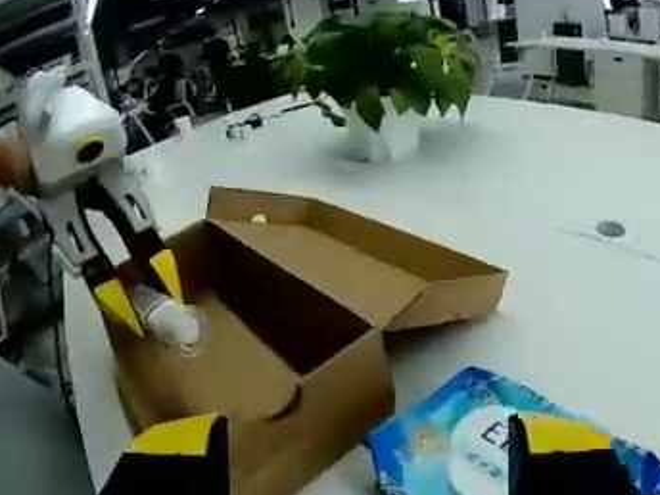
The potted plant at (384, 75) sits 63.0 cm from the camera.
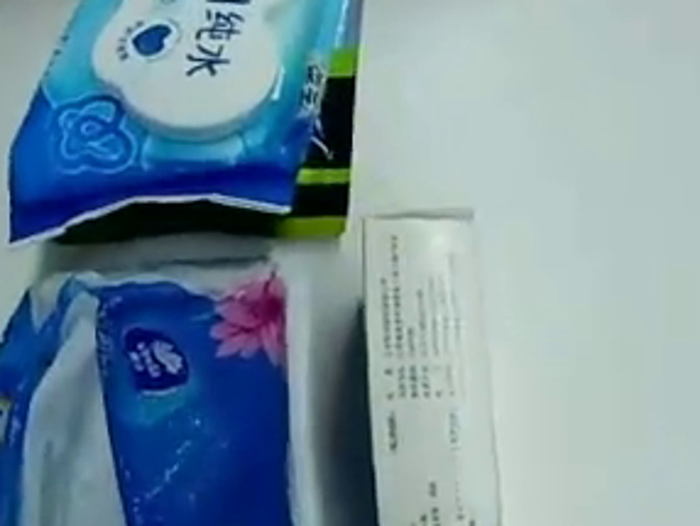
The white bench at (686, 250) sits 18.8 cm from the camera.
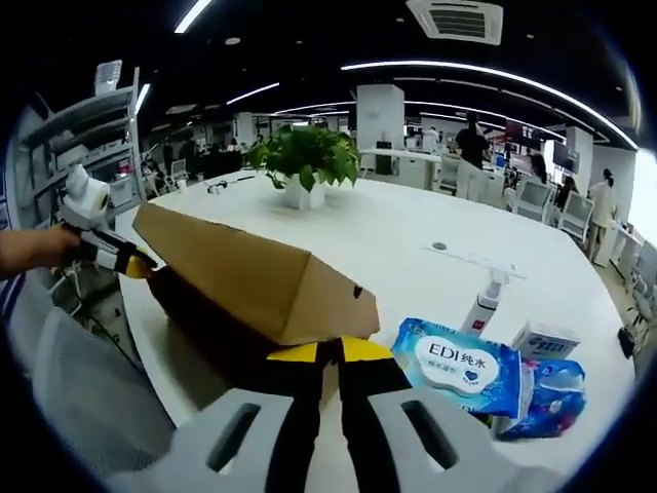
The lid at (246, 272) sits 8.8 cm from the camera.
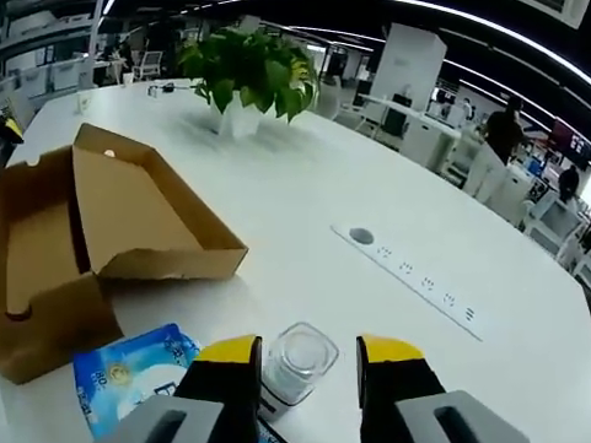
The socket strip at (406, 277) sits 34.3 cm from the camera.
